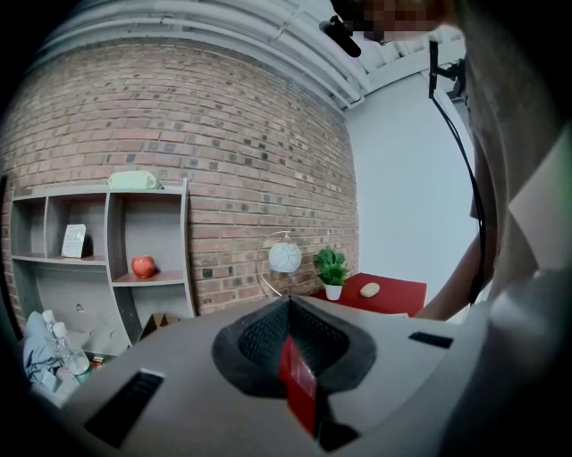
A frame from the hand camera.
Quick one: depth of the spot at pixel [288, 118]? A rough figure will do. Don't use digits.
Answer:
Seventy-nine centimetres
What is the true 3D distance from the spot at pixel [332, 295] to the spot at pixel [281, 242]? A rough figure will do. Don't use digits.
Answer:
Forty-nine centimetres
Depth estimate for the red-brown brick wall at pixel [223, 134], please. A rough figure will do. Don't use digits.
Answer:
Fifty-five centimetres
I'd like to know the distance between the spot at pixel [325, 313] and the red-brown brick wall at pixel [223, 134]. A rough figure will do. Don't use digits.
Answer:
Seventy-eight centimetres
